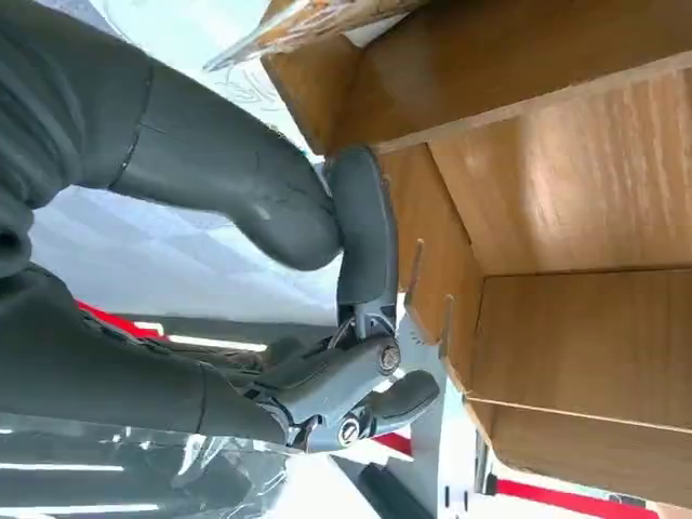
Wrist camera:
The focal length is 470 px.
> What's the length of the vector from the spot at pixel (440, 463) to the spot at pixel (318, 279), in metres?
2.001 m
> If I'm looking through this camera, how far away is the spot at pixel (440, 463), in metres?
1.166 m
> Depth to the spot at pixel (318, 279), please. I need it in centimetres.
308.5 cm
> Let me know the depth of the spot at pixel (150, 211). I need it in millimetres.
2703 mm
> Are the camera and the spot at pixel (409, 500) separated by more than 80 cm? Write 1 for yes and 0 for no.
1
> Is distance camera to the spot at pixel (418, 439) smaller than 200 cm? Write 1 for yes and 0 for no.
1
